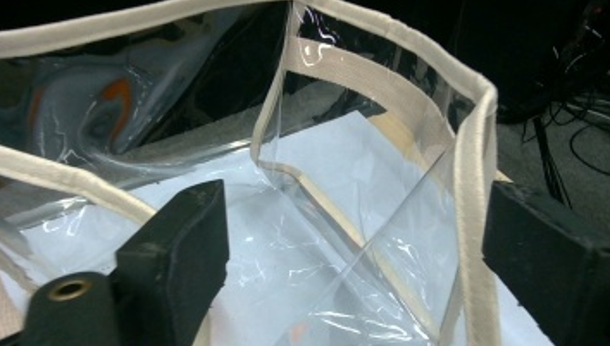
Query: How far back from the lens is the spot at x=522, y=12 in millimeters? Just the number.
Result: 1232
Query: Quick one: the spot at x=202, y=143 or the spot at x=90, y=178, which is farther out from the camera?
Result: spot at x=202, y=143
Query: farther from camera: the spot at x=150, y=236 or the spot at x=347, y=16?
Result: spot at x=347, y=16
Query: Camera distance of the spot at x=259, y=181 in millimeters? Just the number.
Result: 384
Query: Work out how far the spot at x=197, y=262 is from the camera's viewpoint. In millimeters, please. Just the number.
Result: 78
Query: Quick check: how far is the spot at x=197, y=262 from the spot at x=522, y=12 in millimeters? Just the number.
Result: 1491
